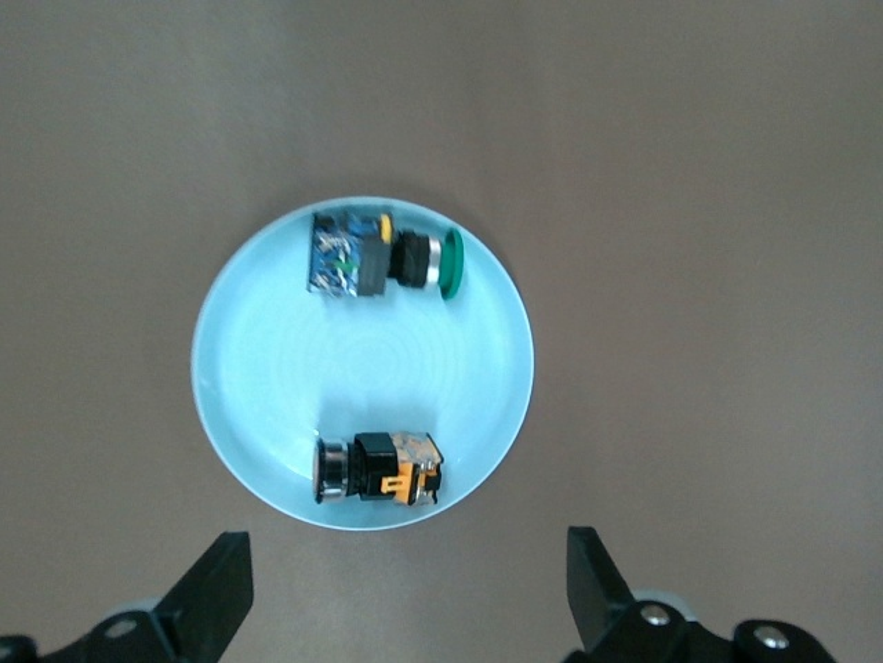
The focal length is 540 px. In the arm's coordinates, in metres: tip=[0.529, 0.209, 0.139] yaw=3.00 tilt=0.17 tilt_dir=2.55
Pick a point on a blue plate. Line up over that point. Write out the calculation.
Blue plate: at (295, 365)
Spot straight below the gripper: (388, 402)
Offset right in the picture: about -0.051 m
Offset up in the picture: about 0.026 m
Picture right, in the arm's axes = (cos(yaw), sin(yaw)) = (cos(3.00), sin(3.00)) = (-0.990, 0.141)
Picture up, in the arm's axes = (-sin(yaw), cos(yaw)) = (-0.141, -0.990)
Move = offset right * picture right + offset up * picture up = -0.051 * (-0.990, 0.141) + 0.026 * (-0.141, -0.990) = (0.047, -0.033) m
Goal = tip + move = (0.529, 0.209) + (0.047, -0.033) = (0.576, 0.176) m
Distance to move = sqrt(0.047^2 + (-0.033)^2) = 0.057 m
Lined up before moving (within 0.02 m)? 0.057 >= 0.02, so no
